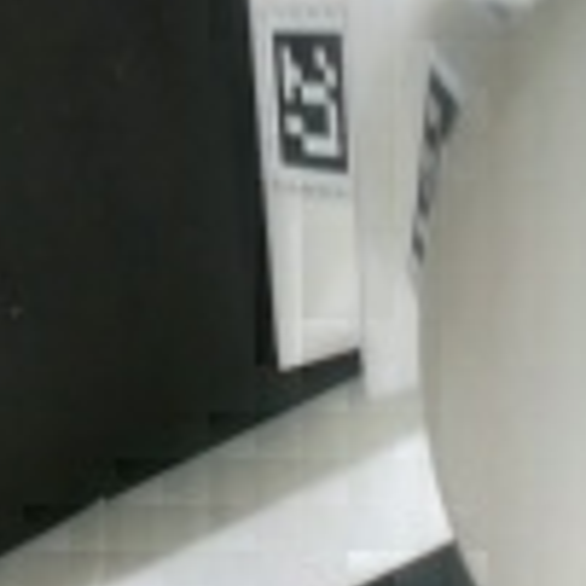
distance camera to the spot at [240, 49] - 25 centimetres
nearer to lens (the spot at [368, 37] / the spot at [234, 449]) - The spot at [368, 37]
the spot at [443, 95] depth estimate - 17 centimetres
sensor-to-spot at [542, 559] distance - 12 centimetres
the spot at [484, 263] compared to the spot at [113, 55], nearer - The spot at [484, 263]
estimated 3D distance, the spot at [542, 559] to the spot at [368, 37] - 8 centimetres
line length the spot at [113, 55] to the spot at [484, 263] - 14 centimetres
